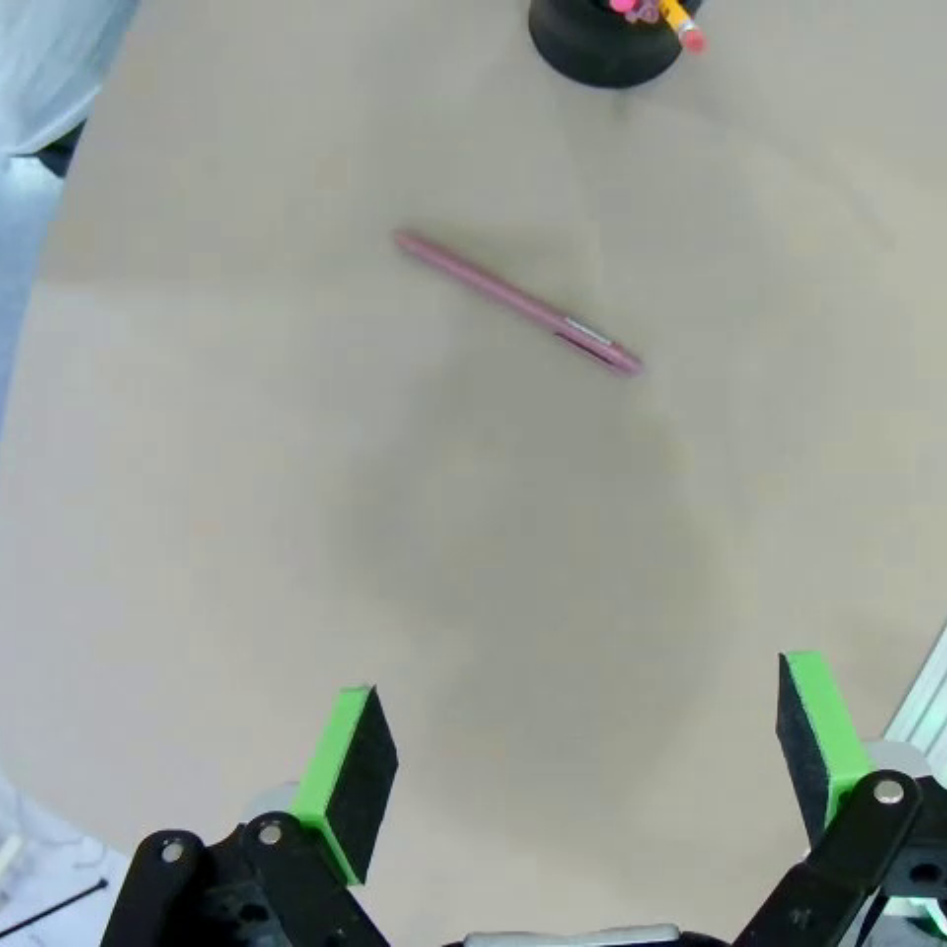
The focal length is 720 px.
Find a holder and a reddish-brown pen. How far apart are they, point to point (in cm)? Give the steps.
Holder: pixel (606, 36), depth ≈ 26.1 cm
Reddish-brown pen: pixel (519, 300), depth ≈ 35.0 cm
Difference across the image ≈ 10.5 cm
Depth difference = 35.0 − 26.1 = 8.9 cm
Straight-line distance = √(difference across the image² + depth difference²) = √(10.5² + 8.9²) = 13.8 cm
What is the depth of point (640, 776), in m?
0.420
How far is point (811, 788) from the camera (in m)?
0.109
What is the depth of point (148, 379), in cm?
35.5
